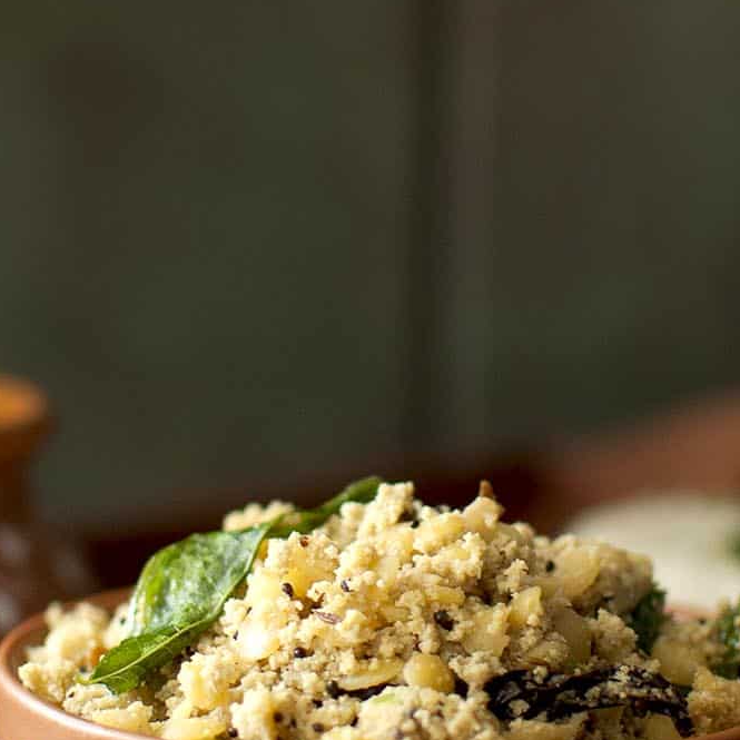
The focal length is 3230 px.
1. I'm wondering how far the surface at (394, 544) is from the surface at (543, 608).
0.025m.
2. Quick sanity check: the dark green leaf at pixel (200, 588) more than 0.2m out from the camera?
A) No B) Yes
B)
3. Depth reading at the surface at (394, 544)?
A) 0.049m B) 0.230m C) 0.498m D) 0.106m
C)
4. If I'm looking through this camera, how far away is the crumbled food in bowl?
A) 0.183m B) 0.300m C) 0.490m D) 0.112m
C)
5. How far from the camera would you say the surface at (418, 601) is?
A) 0.491m B) 0.258m
A)
6. depth from camera for the surface at (543, 608)
A) 0.498m B) 0.297m
A)
